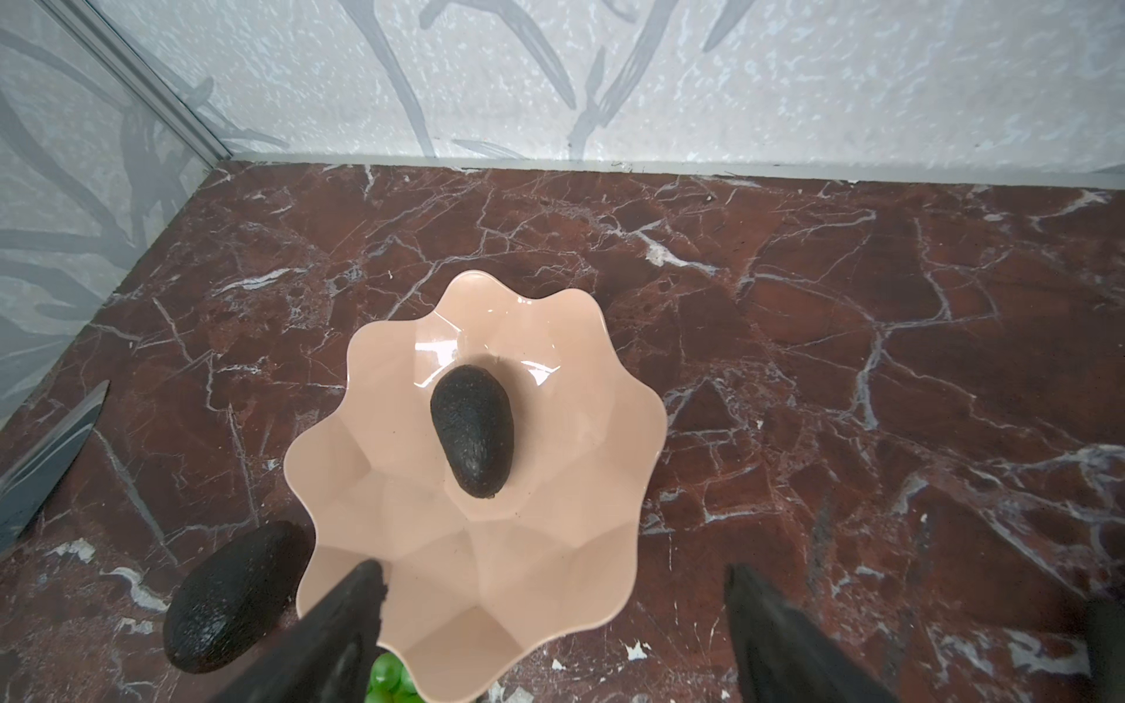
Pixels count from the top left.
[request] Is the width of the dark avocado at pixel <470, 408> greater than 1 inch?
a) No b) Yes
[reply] b)
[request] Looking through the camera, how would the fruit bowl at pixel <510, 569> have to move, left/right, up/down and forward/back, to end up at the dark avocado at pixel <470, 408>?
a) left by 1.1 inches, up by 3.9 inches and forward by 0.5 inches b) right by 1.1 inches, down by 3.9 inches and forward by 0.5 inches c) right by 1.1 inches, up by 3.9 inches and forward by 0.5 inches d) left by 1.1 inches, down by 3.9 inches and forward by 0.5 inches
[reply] a)
